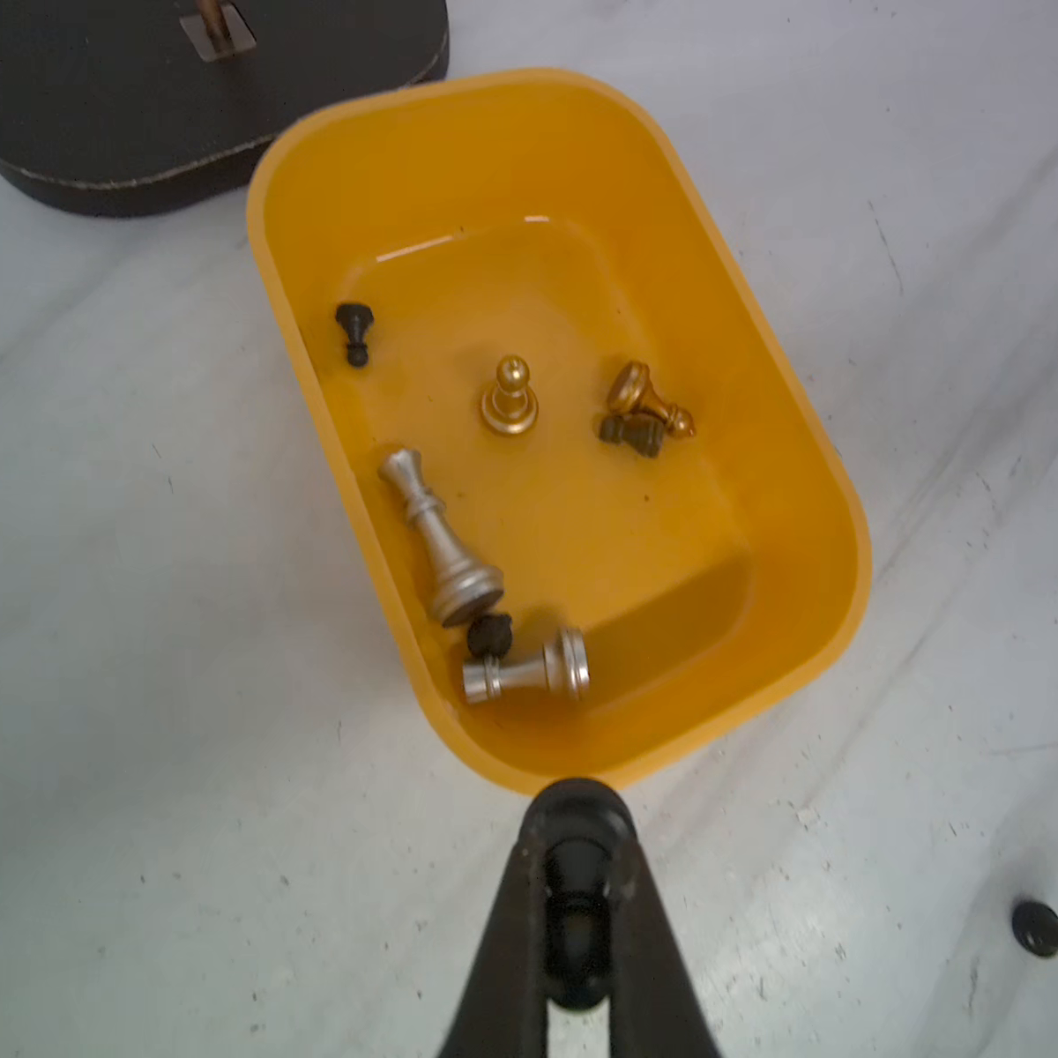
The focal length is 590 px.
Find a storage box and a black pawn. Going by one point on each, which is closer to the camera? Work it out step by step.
Storage box: pixel (518, 136), depth ≈ 25.3 cm
Black pawn: pixel (575, 908), depth ≈ 8.4 cm
Depths: 8.4 < 25.3
Closer: black pawn
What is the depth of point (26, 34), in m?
0.24
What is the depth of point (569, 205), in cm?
28.3
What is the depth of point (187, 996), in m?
0.19
